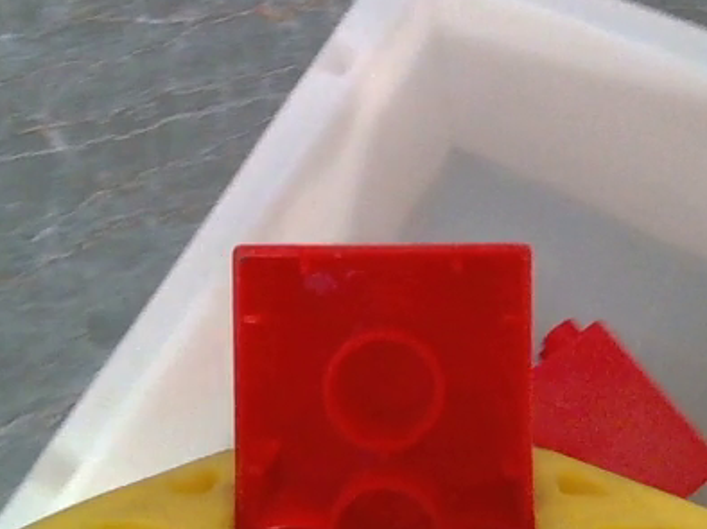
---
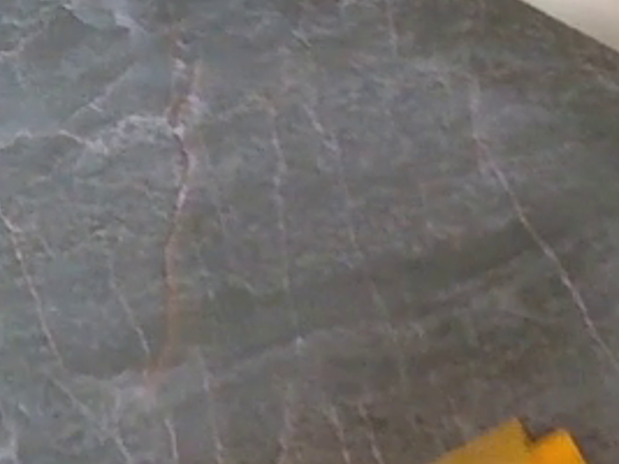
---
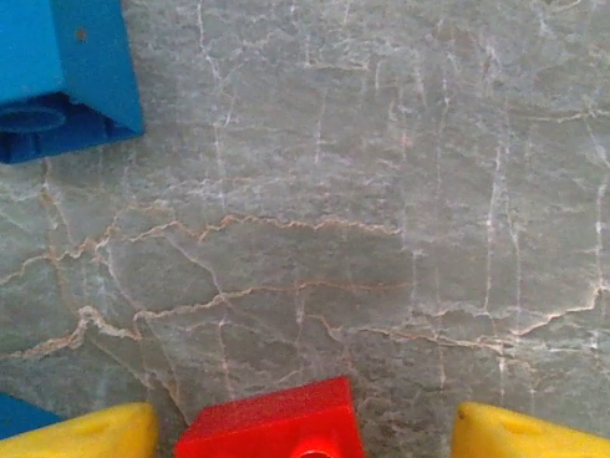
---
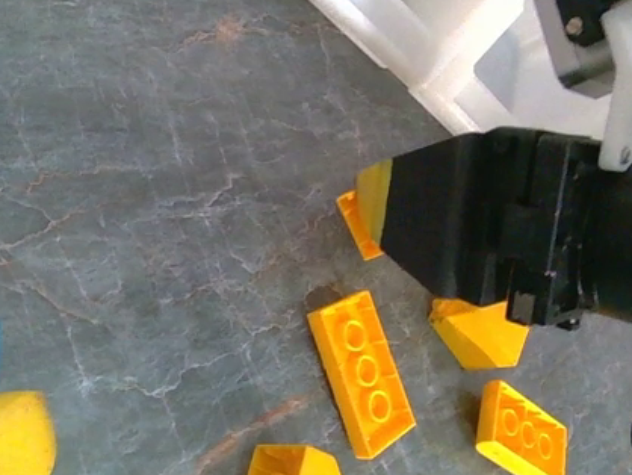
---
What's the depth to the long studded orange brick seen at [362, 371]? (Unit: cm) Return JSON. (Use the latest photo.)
{"estimate_cm": 26.3}
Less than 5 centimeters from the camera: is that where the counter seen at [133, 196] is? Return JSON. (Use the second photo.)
{"estimate": false}
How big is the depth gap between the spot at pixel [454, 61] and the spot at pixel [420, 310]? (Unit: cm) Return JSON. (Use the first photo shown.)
{"estimate_cm": 8.3}
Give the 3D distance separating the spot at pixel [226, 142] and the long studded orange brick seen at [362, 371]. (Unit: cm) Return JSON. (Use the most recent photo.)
{"estimate_cm": 11.5}
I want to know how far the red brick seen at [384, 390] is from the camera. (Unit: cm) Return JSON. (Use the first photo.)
{"estimate_cm": 7.1}
